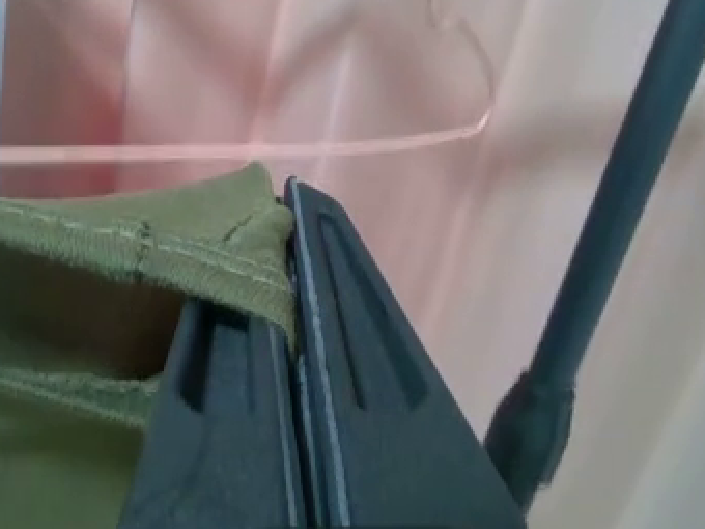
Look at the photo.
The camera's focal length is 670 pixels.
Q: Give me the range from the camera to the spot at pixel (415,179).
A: 18.9 inches.
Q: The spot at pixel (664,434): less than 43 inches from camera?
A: yep
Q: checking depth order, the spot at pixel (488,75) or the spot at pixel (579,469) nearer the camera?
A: Looks like the spot at pixel (488,75).
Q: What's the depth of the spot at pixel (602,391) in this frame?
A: Roughly 19.8 inches.
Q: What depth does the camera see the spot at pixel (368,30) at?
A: That's 17.9 inches.
